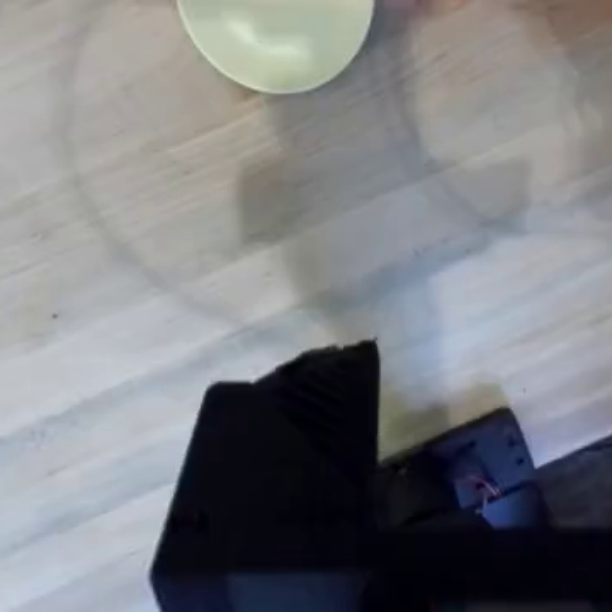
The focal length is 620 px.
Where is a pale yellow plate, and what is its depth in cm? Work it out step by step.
Position in the image: (279, 45)
Endpoints: (198, 46), (359, 46)
Apparent size = 359 - 198 = 161 px
Physical size ~ 9.6 cm
Distance from the camera = focal length * physical size / apparent size = 620 * 9.6 / 161 = 37.0 cm
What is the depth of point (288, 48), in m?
0.377
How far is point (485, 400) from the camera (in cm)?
49.7
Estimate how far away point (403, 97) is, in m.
0.402
